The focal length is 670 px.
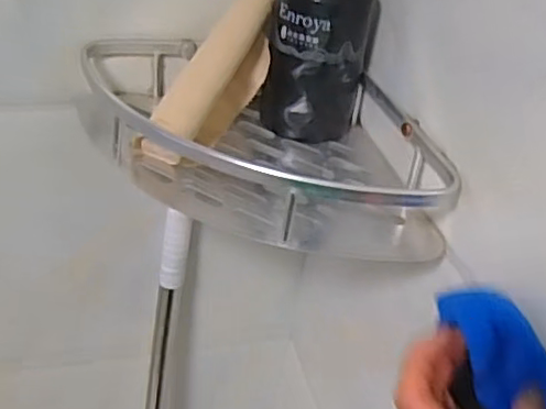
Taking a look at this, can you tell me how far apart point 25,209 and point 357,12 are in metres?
0.33

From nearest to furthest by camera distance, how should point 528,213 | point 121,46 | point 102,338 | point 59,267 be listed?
1. point 528,213
2. point 121,46
3. point 59,267
4. point 102,338

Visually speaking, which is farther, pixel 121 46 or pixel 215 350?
pixel 215 350

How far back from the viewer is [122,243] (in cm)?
63.8

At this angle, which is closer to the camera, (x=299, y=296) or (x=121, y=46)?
(x=121, y=46)

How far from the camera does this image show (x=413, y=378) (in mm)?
348

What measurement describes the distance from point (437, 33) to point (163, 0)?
8.04 inches

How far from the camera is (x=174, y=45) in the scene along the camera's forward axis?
1.667ft

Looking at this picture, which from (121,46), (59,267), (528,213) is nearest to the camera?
(528,213)

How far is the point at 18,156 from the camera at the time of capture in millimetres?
552

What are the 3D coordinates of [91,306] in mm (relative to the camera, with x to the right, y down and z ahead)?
(-180, 100, 670)

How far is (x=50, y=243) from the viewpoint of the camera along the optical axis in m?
0.61

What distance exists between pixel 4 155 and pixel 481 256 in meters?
0.38

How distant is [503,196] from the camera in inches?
14.49

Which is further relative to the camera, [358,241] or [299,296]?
[299,296]

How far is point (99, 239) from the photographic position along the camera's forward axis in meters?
0.63

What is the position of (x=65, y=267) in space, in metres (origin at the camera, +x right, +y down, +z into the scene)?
(-0.196, 0.059, 0.635)

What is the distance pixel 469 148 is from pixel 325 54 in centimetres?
12.5

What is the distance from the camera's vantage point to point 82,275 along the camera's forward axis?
25.36 inches

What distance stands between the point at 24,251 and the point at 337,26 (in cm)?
34.9

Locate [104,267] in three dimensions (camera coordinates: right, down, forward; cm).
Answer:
(-16.3, 6.0, 64.7)

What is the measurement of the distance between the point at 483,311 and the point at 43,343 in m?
0.48

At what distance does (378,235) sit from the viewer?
0.50 m
